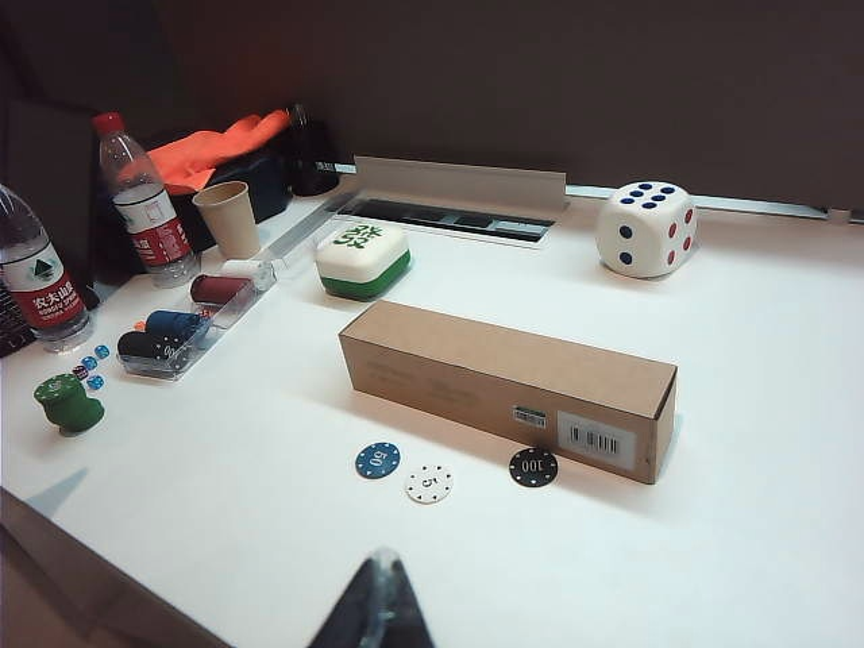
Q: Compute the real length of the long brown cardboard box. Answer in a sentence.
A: It measures roughly 29.5 cm.
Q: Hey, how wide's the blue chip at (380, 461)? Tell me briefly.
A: Just about 3.9 cm.
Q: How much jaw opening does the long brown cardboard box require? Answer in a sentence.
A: That'd be about 9.0 cm.
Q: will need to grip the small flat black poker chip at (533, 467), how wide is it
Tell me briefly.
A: Roughly 3.8 cm.
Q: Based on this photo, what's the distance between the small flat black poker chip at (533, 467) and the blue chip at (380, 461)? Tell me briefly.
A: Just about 13.0 cm.
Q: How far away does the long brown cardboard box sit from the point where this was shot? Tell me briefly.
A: Approximately 48.5 cm.
